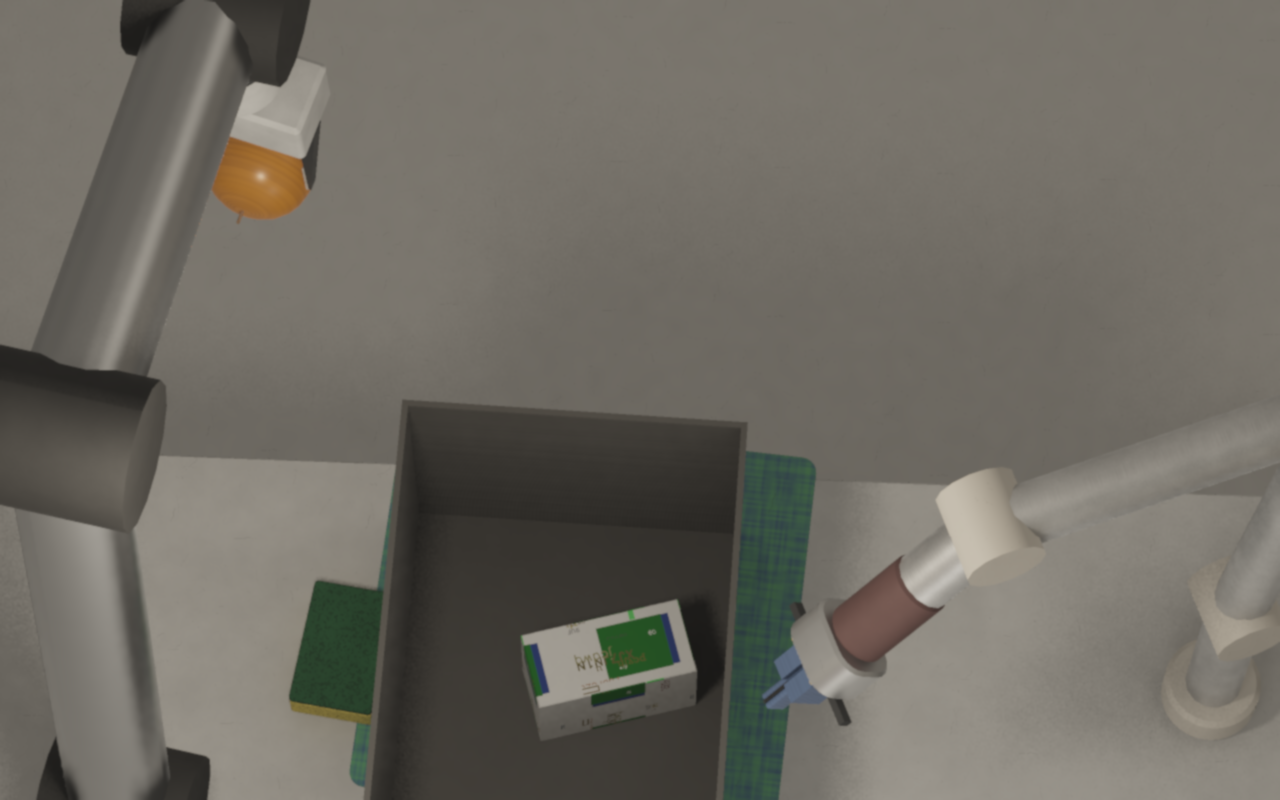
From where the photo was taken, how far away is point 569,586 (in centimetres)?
381.6

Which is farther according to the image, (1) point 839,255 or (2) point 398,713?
(1) point 839,255

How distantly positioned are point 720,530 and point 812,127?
0.989 metres

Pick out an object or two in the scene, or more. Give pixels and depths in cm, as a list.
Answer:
- box (609, 670): 370.5 cm

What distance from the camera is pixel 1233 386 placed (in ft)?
15.204

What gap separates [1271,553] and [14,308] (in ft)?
5.276

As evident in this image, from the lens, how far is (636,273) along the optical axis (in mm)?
4678

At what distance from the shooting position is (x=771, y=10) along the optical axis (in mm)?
4791

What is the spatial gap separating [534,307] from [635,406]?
14.2 centimetres

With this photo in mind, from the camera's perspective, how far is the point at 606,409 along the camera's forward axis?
4.622 metres

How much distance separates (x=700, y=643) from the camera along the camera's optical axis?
3798 millimetres

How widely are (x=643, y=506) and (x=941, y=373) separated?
89.8cm

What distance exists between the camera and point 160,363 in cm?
463.9

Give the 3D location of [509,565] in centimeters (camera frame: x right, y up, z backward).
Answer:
(-10.3, -13.0, -382.3)

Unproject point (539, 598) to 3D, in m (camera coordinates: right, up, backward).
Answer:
(-0.079, -0.156, -3.812)

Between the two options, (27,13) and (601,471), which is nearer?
(601,471)

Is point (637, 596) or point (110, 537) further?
point (637, 596)

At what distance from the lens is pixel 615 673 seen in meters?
3.704
